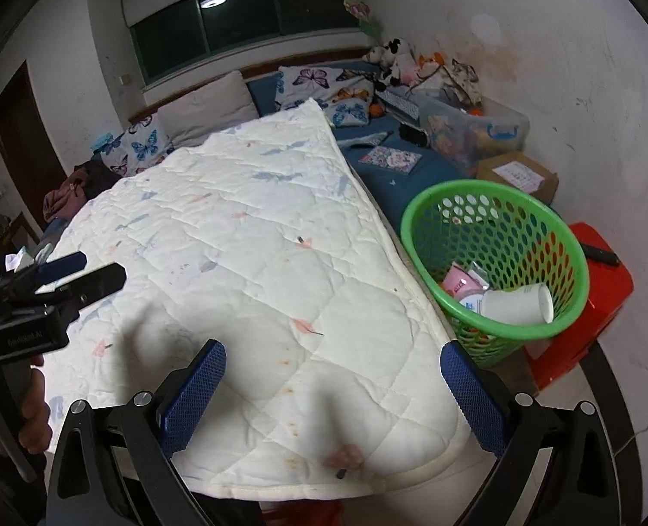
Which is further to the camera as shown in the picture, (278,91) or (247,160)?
(278,91)

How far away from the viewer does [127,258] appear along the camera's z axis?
12.56 inches

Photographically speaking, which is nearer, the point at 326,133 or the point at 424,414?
the point at 424,414

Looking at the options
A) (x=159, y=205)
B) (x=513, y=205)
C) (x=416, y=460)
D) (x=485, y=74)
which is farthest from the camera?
(x=485, y=74)

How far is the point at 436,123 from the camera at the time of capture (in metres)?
0.88

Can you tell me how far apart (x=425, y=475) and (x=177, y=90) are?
107.05 inches

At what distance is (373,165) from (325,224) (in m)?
0.77

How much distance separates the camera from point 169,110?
50.19 inches

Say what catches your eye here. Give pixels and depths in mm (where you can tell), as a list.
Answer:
- white paper cup (516, 306): 247 mm
- cardboard box (525, 174): 708 mm
- clear storage bin (478, 123)
- red stool (607, 282)
- green perforated plastic basket (421, 205): 347 mm
- pink packet (458, 280): 356 mm

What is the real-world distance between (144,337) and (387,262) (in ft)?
0.83

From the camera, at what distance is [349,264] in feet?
0.80

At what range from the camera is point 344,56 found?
4.963 ft

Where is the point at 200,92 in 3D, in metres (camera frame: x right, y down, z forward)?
(-0.768, -1.046, 1.264)

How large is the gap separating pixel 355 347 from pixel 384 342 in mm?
22

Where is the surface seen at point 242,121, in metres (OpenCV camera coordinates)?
(-0.493, -0.854, 1.388)

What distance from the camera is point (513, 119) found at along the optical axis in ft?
2.15

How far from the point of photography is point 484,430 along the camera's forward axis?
2.38 inches

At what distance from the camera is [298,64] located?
4.970 ft
